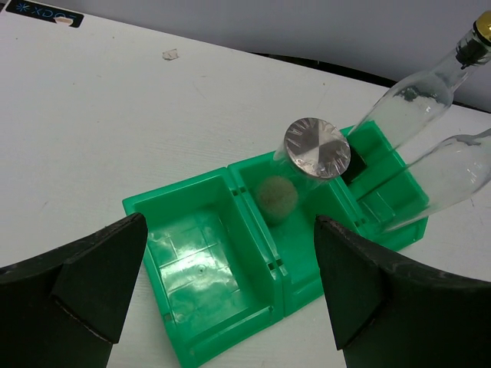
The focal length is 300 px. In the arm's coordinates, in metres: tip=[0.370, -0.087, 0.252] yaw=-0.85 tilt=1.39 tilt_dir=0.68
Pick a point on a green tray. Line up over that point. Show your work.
Green tray: at (229, 274)
Where the gripper would land: (185, 294)
Offset right in the picture ≈ 0.051 m
Offset up in the picture ≈ 0.027 m
Picture right, in the arm's axes = (cos(yaw), sin(yaw)) = (cos(-0.85), sin(-0.85)) = (0.660, -0.751)
Picture up, in the arm's axes = (-sin(yaw), cos(yaw)) = (0.751, 0.660)
Move = offset right × picture right + offset up × picture up = 0.051 × (0.660, -0.751) + 0.027 × (0.751, 0.660) = (0.054, -0.020) m
New position = tip + move = (0.370, -0.087) + (0.054, -0.020) = (0.424, -0.107) m
Distance to move = √(0.054² + (-0.020)²) = 0.058 m
Lined up before moving (within 0.02 m)? 0.058 ≥ 0.02, so no
